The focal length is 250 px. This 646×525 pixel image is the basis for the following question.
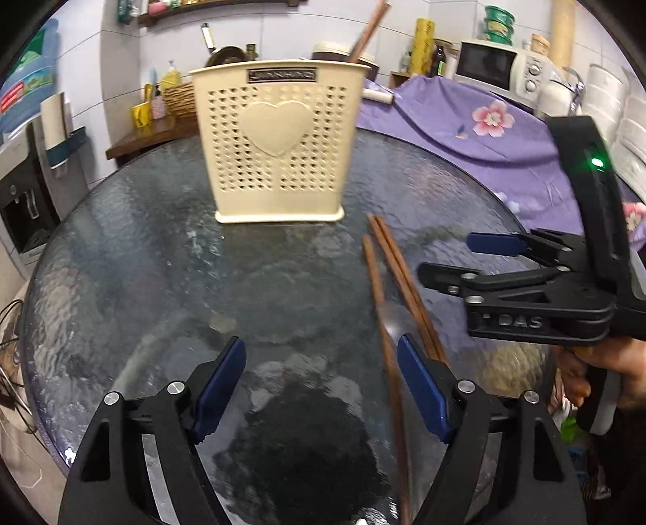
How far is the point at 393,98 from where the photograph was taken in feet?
2.184

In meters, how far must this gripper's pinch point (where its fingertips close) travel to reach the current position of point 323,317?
0.043

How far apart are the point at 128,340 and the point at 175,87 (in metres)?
0.830

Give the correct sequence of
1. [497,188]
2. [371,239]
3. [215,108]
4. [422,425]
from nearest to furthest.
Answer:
[422,425] < [215,108] < [371,239] < [497,188]

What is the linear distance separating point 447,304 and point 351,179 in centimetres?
22.3

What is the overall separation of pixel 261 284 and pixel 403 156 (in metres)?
0.399

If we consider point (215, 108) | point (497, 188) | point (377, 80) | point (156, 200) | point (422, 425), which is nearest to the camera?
point (422, 425)

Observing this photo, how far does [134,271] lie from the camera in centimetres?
18.7

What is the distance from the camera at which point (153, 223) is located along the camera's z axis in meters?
0.238

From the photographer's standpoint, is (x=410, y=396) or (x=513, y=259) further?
(x=513, y=259)

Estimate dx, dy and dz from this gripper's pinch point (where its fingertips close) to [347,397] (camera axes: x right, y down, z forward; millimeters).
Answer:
(15, 40, 3)

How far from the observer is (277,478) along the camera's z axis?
3.80 inches

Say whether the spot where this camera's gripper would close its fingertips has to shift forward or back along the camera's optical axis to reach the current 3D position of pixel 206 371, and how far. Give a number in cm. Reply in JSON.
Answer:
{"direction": "back", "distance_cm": 5.2}

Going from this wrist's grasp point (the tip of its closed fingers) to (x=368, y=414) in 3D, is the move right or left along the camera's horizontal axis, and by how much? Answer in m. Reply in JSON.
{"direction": "right", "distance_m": 0.027}

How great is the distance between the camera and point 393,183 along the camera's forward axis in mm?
335

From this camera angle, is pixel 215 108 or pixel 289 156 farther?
pixel 289 156

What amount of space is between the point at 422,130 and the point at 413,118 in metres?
0.055

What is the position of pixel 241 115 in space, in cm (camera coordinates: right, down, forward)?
(-6.5, -12.4, 16.0)

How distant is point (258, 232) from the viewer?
0.234 metres

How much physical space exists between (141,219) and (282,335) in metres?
0.242

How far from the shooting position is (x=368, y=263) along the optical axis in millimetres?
212

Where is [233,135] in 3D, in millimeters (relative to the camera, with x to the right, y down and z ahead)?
(-73, -113, 173)

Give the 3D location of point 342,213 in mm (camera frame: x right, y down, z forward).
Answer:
(20, -61, 254)

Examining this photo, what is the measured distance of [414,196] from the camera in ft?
1.031

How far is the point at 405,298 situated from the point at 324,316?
0.214ft

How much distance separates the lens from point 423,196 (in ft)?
1.038

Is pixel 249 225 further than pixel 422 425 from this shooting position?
Yes
